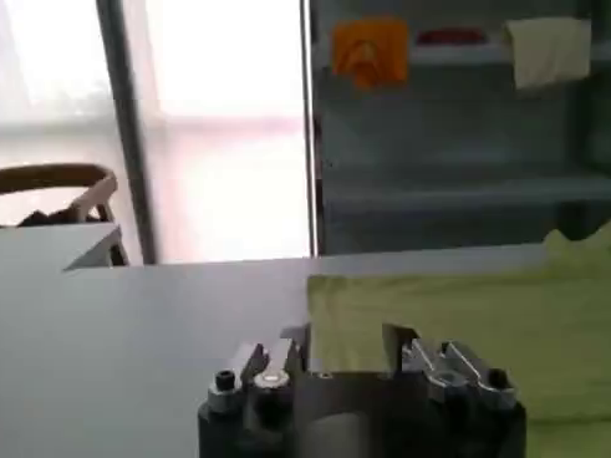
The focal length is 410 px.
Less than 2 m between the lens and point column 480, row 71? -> yes
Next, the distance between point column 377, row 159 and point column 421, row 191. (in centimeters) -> 34.2 cm
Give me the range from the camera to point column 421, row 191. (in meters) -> 1.115 m
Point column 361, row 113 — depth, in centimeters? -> 137.3 cm
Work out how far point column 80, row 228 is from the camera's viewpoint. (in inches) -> 28.4 in
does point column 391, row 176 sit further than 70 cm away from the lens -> yes
